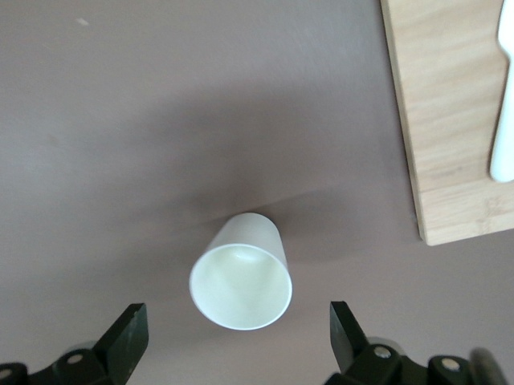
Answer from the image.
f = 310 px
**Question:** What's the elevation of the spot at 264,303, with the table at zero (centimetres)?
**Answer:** 6.1

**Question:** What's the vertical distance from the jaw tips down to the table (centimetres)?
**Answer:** 13.9

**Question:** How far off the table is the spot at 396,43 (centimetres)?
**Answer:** 1.5

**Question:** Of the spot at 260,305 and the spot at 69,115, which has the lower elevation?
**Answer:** spot at 69,115

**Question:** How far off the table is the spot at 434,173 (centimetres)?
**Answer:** 1.5

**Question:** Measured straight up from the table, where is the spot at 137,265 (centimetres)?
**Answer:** 0.0

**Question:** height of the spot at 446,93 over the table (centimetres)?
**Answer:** 1.6

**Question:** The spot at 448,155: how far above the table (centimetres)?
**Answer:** 1.6

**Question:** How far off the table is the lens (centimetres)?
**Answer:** 27.2

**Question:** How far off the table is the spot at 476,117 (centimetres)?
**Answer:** 1.6

